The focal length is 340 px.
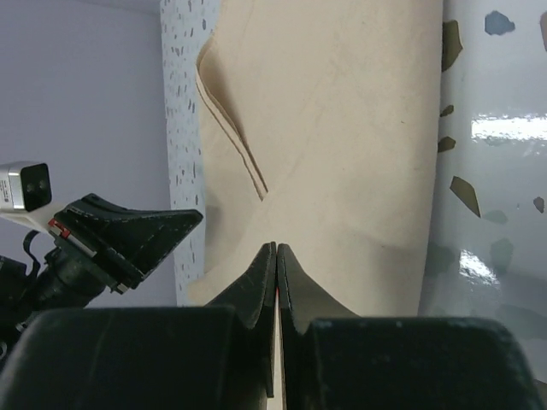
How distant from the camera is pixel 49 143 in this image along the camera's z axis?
66.3cm

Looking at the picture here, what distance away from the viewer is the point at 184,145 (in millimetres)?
552

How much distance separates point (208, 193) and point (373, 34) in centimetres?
28.1

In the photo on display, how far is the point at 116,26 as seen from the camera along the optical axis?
0.676 metres

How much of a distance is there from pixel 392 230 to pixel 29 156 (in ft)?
2.447

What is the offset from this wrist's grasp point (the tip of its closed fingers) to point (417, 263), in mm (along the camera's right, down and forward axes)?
(61, 5, -4)

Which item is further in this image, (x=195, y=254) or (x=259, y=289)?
(x=195, y=254)

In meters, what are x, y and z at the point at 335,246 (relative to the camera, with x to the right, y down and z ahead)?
(0.032, 0.021, 0.198)

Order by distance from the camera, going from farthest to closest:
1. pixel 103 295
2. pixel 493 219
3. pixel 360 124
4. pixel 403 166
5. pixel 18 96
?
1. pixel 103 295
2. pixel 18 96
3. pixel 360 124
4. pixel 403 166
5. pixel 493 219

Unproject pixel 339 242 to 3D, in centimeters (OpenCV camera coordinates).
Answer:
(3.4, 1.8, 19.5)

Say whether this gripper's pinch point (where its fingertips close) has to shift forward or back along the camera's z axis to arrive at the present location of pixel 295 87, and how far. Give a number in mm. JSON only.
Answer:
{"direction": "forward", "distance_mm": 87}

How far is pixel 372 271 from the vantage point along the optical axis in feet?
0.558

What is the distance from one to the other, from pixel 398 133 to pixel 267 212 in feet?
0.503

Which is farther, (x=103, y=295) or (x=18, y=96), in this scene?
(x=103, y=295)

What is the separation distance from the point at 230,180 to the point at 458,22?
255 millimetres

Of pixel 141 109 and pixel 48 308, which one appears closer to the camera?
pixel 48 308

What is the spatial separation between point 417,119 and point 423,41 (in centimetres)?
3.0

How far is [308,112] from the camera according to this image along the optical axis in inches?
8.83

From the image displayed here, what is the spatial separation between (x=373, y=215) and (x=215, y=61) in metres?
0.283

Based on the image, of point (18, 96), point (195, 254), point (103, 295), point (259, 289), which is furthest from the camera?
point (103, 295)

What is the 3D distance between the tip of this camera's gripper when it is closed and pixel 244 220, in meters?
0.176

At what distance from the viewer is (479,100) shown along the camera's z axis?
125mm

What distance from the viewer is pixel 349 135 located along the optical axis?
186 mm

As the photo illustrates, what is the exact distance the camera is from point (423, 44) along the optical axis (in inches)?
5.24

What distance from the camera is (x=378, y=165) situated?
0.163 metres

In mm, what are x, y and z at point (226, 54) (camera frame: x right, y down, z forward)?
(-56, -161, 344)

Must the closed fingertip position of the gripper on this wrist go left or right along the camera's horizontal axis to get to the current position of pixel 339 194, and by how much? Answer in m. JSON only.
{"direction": "right", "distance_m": 0.036}
